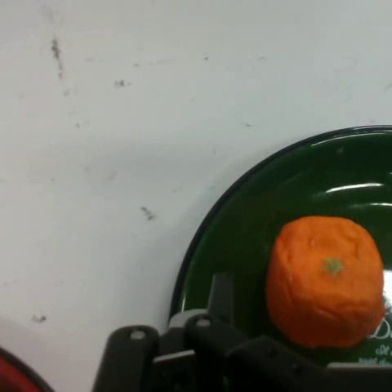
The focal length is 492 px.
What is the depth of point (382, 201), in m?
0.286
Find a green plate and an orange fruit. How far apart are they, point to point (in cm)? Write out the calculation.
Green plate: pixel (245, 212), depth ≈ 26.3 cm
Orange fruit: pixel (326, 280), depth ≈ 22.3 cm
Offset across the image ≈ 4.7 cm
Depth offset = 26.3 - 22.3 = 4.0 cm
Straight-line distance = √(offset across the image² + depth offset²) = √(4.7² + 4.0²) = 6.2 cm
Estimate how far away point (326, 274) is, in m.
0.224
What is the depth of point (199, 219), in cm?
28.9
